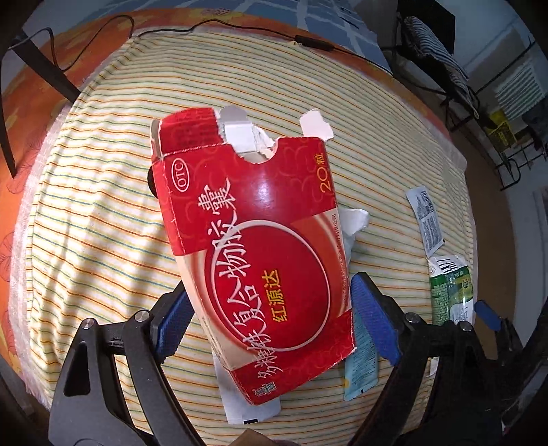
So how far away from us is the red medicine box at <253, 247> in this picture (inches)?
around 3.3 inches
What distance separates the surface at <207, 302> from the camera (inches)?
around 2.9 inches
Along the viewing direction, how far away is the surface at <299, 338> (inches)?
around 3.6 inches
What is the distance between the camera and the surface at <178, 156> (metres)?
around 0.071 metres
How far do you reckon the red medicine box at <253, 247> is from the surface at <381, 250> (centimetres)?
around 13.7 centimetres
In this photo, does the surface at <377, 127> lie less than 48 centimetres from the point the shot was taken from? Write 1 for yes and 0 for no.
1
